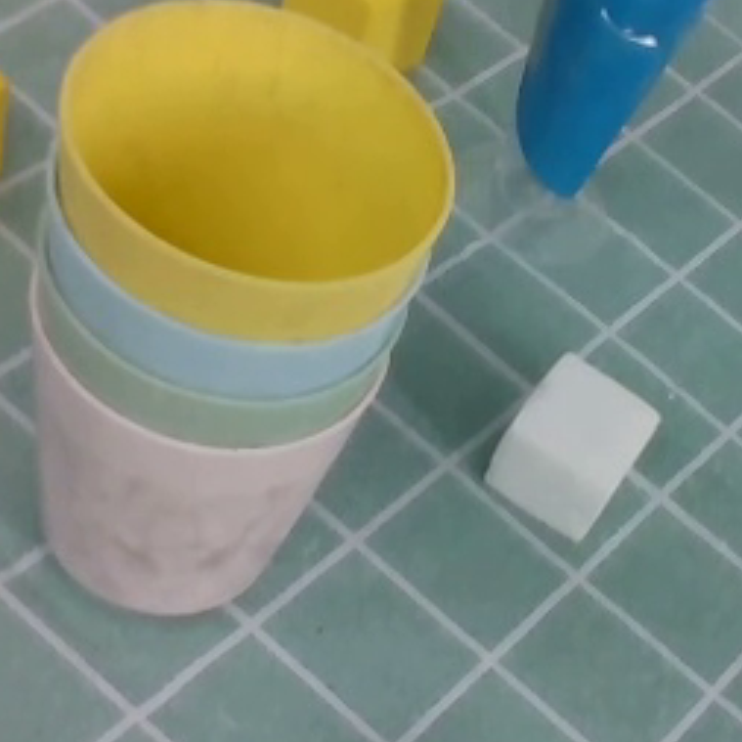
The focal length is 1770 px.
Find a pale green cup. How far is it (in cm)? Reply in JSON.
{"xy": [177, 403], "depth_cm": 36.7}
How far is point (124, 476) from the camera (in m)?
0.40
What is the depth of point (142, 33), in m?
0.35
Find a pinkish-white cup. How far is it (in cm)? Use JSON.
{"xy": [171, 508], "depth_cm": 40.4}
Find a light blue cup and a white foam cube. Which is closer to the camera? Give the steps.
Light blue cup: at (212, 344), depth ~ 35.0 cm
White foam cube: at (570, 441), depth ~ 48.6 cm
Depths: 35.0 < 48.6
Closer: light blue cup
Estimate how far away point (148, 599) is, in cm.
44.7
